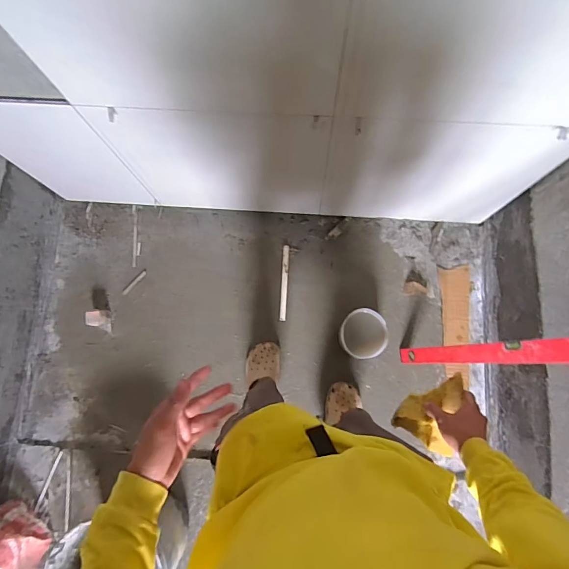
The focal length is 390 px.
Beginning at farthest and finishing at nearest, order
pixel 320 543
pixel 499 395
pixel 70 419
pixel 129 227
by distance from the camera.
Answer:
pixel 129 227
pixel 70 419
pixel 499 395
pixel 320 543

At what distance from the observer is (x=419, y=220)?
1.437 m

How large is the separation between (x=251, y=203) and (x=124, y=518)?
1.185m

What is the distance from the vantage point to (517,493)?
483mm

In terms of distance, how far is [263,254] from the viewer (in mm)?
1452

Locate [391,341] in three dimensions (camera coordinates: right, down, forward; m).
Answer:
(0.377, 0.202, 1.372)

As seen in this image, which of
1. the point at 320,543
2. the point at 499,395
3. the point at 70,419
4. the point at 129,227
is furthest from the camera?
the point at 129,227

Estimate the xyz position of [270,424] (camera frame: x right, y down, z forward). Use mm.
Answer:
(-19, 182, 506)

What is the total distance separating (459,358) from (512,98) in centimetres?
65.4

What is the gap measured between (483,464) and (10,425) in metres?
1.434

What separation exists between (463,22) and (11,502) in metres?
1.777

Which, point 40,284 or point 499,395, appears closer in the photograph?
point 499,395

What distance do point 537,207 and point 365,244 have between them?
55.1cm

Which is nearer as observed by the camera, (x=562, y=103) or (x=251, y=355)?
(x=562, y=103)

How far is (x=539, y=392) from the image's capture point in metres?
1.022

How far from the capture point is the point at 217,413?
537mm

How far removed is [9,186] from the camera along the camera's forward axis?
1.246 m

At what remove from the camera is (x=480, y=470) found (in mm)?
542

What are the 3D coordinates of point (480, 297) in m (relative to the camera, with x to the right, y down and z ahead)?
(0.687, 0.047, 1.360)

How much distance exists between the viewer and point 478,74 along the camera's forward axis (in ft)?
2.638

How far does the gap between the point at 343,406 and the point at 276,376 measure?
0.805ft

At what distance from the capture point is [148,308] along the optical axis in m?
1.452

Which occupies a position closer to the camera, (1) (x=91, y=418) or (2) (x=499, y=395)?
(2) (x=499, y=395)
